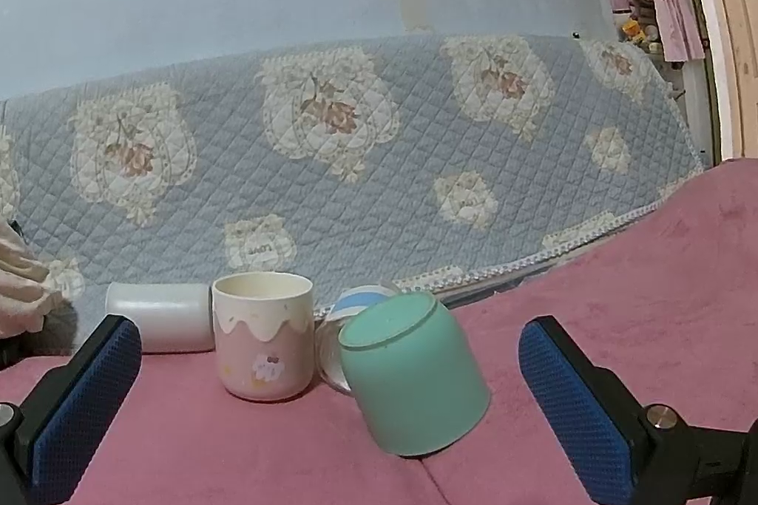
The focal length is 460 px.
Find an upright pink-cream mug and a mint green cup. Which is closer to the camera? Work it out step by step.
Upright pink-cream mug: pixel (261, 335), depth ≈ 32.6 cm
Mint green cup: pixel (413, 383), depth ≈ 26.0 cm
Compare the depths: 26.0 < 32.6
Closer to the camera: mint green cup
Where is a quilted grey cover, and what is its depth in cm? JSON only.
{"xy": [331, 146], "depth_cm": 62.9}
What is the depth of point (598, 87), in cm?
70.7
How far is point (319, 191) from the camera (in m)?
0.613
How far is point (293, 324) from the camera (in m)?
0.335
